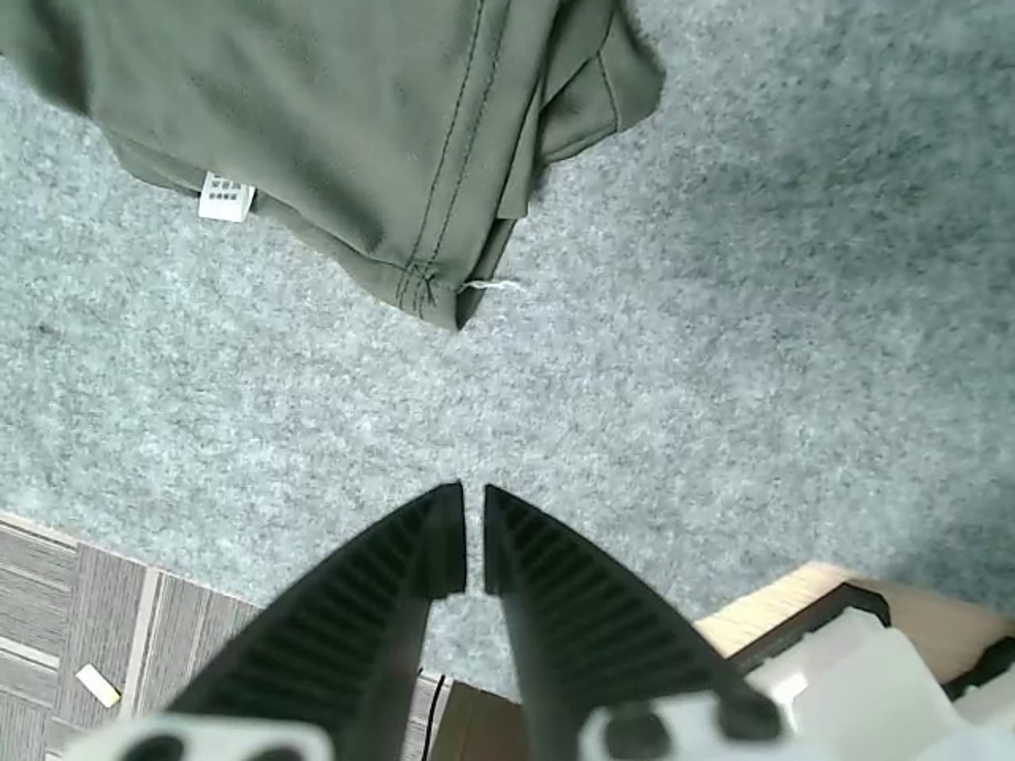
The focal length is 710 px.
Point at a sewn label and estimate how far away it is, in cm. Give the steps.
Location: (225, 194)
Edges: (200, 193), (250, 209)
Apparent size = √((250 − 200)² + (209 − 193)²) = 52 px
Actual size ≈ 1.5 cm
Distance = focal length × actual size / apparent size = 710 × 1.5 / 52 = 20.5 cm
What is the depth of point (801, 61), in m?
0.198
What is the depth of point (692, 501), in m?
0.236
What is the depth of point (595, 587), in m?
0.102
